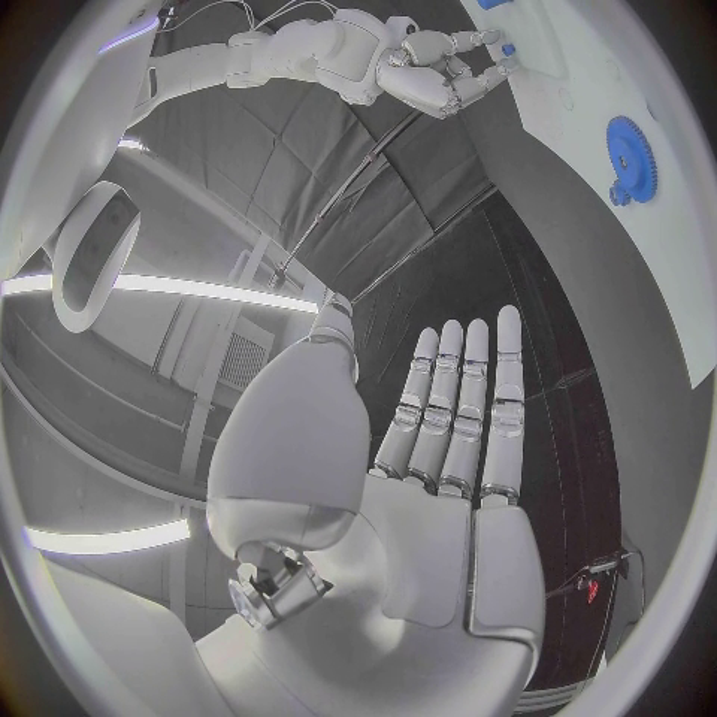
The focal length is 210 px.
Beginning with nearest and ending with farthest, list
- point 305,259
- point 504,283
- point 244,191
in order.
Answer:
point 504,283 → point 244,191 → point 305,259

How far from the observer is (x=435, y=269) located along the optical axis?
3.369 feet

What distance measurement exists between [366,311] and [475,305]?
2.578 feet

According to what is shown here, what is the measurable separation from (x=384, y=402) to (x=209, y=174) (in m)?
1.46

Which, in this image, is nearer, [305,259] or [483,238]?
[483,238]

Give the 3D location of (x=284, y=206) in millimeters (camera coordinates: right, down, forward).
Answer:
(-458, -710, 992)

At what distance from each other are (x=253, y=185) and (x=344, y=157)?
1.698 ft

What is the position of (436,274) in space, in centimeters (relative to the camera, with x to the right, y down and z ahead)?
(40.2, -37.3, 101.7)

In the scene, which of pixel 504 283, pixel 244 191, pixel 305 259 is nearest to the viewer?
pixel 504 283

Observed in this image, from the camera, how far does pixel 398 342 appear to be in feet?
3.76

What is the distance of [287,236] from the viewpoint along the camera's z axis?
1.15 meters

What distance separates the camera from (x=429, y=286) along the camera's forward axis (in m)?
1.04

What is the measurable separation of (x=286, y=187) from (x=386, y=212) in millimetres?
584

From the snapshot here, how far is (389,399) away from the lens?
1.11 m

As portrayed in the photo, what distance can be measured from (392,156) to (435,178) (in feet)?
0.91

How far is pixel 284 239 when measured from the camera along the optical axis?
1166mm

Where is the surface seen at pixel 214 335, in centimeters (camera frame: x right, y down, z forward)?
(-139.7, -17.8, 157.9)

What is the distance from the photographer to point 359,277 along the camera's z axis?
139.6 centimetres

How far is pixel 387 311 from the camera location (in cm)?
126.5

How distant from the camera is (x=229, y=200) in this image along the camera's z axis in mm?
888

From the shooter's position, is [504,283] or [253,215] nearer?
[504,283]

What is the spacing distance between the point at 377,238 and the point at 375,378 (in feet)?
2.33

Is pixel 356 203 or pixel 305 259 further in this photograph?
pixel 305 259
